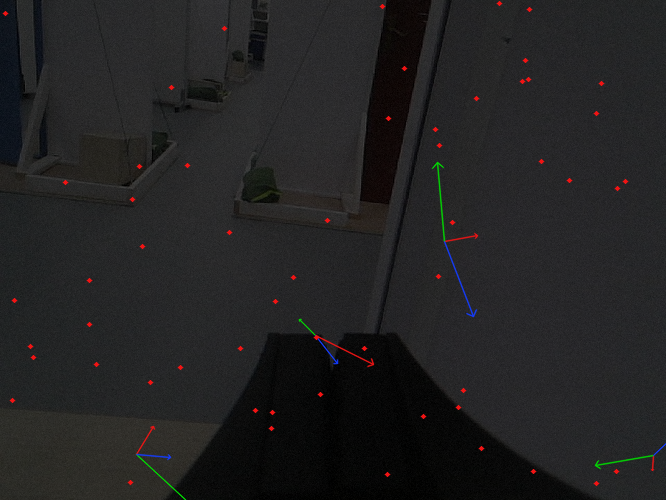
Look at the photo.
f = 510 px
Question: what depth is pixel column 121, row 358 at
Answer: 5.1 ft

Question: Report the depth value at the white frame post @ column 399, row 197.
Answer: 1.9 ft

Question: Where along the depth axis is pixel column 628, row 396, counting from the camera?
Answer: 2.1 ft

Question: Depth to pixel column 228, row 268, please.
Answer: 7.2 ft

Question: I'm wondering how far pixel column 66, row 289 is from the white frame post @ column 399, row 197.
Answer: 5.5 ft

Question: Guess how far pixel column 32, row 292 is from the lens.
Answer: 5.9 ft

